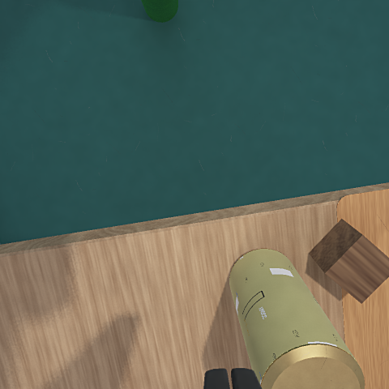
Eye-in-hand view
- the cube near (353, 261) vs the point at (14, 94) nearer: The cube near (353, 261).
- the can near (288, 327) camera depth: 21.7 cm.
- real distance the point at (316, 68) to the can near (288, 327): 104.0 cm.
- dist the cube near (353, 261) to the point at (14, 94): 106.5 cm.
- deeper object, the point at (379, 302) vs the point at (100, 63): The point at (100, 63).
